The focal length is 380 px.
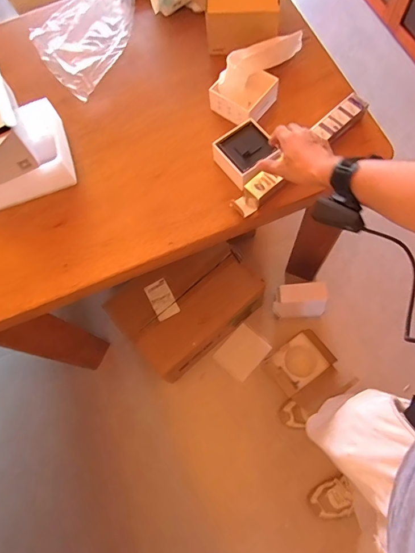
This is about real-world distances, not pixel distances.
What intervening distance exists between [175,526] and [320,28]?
8.284ft

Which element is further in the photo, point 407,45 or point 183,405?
point 407,45

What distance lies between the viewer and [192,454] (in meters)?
1.370

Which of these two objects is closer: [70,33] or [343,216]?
[343,216]

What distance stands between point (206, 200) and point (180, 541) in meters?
1.134

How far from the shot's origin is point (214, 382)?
140.8 centimetres

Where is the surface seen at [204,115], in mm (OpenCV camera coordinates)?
(-6, -354, 845)

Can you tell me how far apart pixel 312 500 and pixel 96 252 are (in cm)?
105.4

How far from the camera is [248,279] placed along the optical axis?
47.38 inches

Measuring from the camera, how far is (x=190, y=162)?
2.651ft

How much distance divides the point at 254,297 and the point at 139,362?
0.529 m

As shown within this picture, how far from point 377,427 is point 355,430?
0.055 meters

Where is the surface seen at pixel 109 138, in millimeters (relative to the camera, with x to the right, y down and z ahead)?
(-211, -295, 824)

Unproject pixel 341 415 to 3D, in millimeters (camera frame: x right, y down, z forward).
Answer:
(237, 246, 670)

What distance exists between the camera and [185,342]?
1.204 m

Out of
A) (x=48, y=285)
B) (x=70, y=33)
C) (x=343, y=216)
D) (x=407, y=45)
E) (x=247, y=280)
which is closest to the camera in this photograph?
(x=343, y=216)

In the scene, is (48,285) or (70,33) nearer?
(48,285)

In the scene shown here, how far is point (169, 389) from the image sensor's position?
1.423 metres

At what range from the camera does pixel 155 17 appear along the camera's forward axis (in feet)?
3.129

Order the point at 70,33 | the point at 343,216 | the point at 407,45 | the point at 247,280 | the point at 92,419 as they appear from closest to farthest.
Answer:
the point at 343,216, the point at 70,33, the point at 247,280, the point at 92,419, the point at 407,45

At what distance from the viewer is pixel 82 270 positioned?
29.75 inches

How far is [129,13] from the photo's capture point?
0.930 metres

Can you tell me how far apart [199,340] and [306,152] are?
2.494ft
